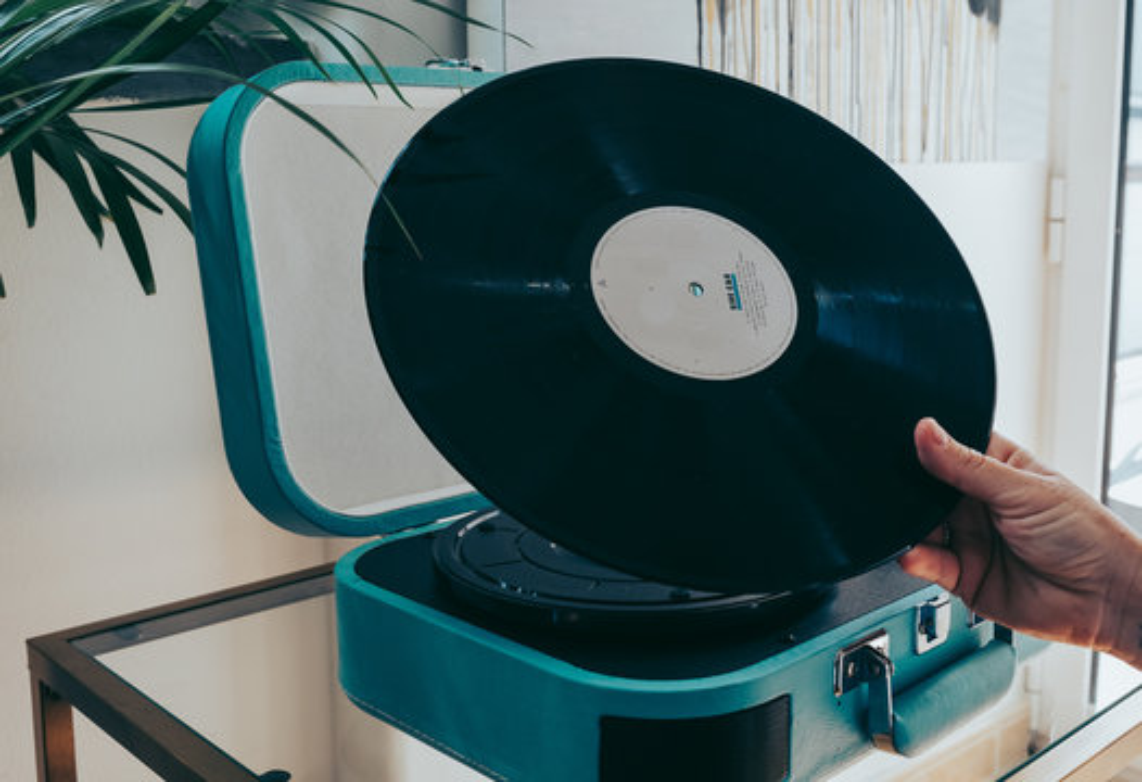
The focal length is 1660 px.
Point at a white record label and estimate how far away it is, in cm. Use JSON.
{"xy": [693, 292], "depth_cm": 78.6}
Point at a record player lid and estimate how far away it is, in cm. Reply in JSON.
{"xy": [309, 303], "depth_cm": 88.8}
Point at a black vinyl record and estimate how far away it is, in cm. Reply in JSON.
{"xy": [678, 324], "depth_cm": 76.8}
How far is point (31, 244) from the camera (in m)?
1.030
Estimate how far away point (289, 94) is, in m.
0.869
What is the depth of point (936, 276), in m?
0.828
